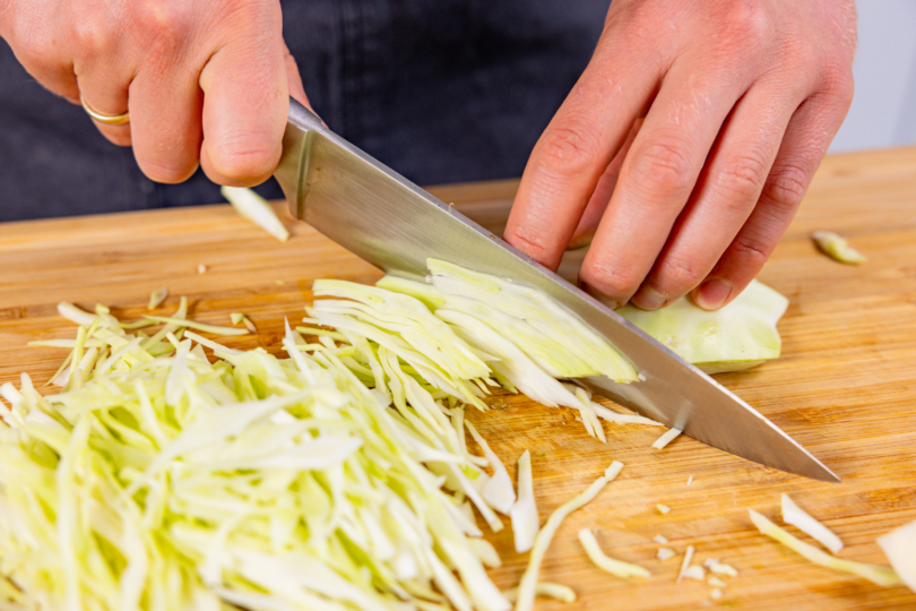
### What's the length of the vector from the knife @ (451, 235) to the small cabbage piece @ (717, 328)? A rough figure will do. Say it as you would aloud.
Ten centimetres.

